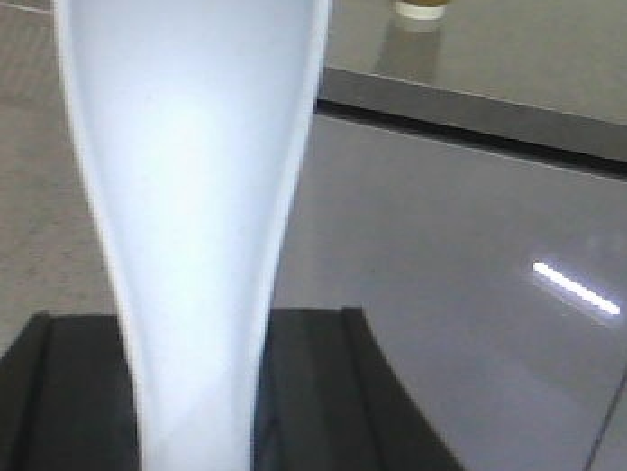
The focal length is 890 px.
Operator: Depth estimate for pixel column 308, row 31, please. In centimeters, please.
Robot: Close to 12.5 cm.
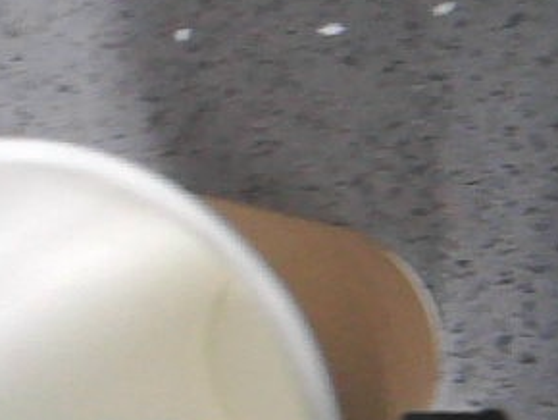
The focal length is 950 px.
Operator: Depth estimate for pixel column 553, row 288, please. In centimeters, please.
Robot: Close to 21.4 cm.
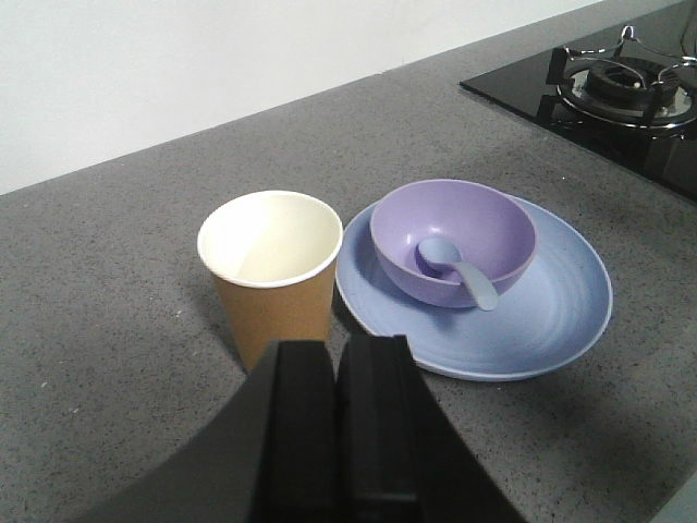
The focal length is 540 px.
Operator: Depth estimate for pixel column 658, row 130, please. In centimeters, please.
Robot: Close to 64.8 cm.
